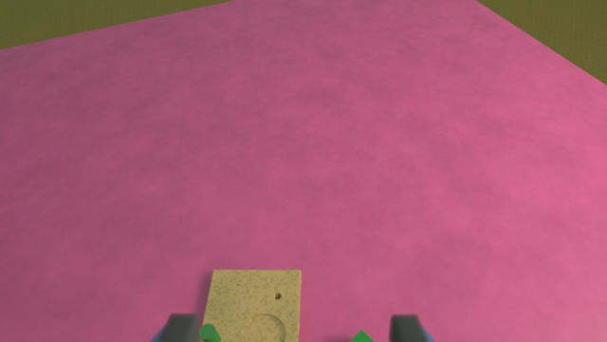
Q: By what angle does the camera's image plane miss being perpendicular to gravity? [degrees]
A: 42°
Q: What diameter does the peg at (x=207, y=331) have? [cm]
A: 1.6 centimeters
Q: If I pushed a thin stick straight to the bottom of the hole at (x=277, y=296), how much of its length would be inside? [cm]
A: 0.8 centimeters
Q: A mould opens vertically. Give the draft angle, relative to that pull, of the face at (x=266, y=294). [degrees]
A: 90°
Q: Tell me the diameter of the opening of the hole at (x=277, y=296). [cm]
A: 0.9 centimeters
